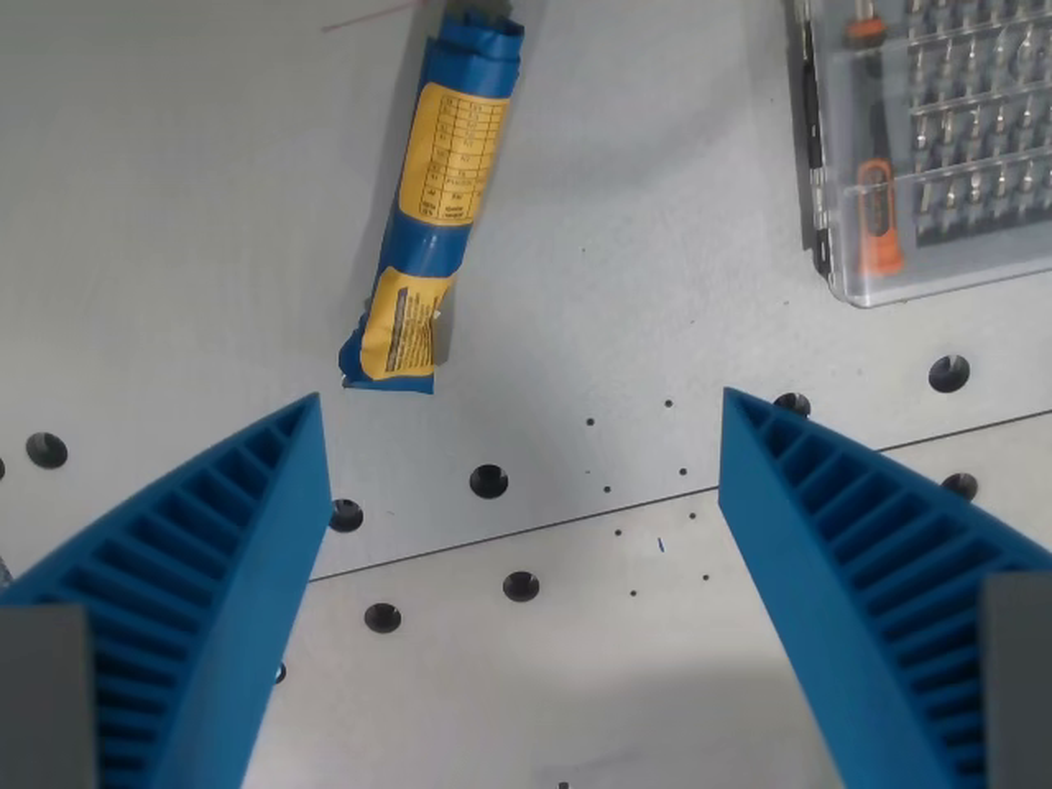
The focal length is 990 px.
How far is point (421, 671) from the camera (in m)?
0.51
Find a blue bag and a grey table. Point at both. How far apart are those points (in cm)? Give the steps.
Blue bag: pixel (434, 198), depth ≈ 37.0 cm
Grey table: pixel (165, 212), depth ≈ 40.5 cm
Gap across the image ≈ 11.2 cm
Depth gap = 40.5 - 37.0 = 3.5 cm
Distance = √(gap across the image² + depth gap²) = √(11.2² + 3.5²) = 11.7 cm
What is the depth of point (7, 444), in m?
0.45
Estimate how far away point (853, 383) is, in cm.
44.9
